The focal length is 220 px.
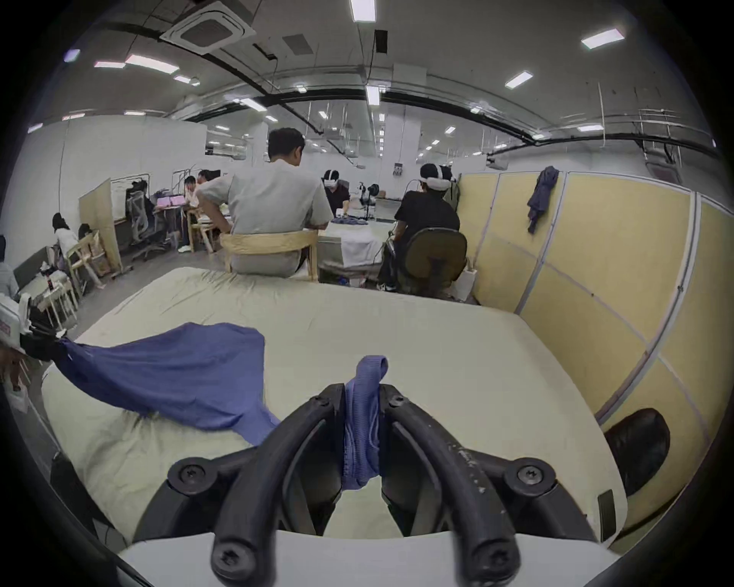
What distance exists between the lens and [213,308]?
0.720 meters

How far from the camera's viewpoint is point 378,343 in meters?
0.679

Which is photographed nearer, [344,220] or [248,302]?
[248,302]

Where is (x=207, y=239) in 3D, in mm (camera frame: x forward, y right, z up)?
(2551, -2332, 798)

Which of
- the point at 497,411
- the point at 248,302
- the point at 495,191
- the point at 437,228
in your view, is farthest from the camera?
the point at 495,191

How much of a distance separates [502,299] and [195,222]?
402.9 centimetres

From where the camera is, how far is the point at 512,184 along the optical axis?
5.060 feet

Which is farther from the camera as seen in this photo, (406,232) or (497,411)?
(406,232)

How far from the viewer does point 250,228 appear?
0.888m

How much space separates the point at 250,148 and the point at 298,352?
866.1 centimetres

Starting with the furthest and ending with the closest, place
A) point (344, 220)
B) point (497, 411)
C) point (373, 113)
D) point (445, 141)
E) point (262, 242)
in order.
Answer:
point (445, 141)
point (373, 113)
point (344, 220)
point (262, 242)
point (497, 411)

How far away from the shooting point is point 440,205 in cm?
127.2

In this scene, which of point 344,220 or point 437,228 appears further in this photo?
point 344,220

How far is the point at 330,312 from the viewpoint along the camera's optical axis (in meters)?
0.812

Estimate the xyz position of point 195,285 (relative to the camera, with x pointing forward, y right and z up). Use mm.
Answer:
(850, -846, 43)

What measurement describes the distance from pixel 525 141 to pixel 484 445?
7.834 meters

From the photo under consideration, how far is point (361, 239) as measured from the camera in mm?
1894

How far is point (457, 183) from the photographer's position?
8.476ft

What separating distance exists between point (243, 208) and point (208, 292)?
418 mm

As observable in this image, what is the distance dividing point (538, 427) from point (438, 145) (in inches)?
324.05

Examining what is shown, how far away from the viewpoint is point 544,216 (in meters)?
1.133

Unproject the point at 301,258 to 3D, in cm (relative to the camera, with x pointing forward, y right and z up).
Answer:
(120.3, -37.8, 20.2)

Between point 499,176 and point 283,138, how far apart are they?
6.657 ft
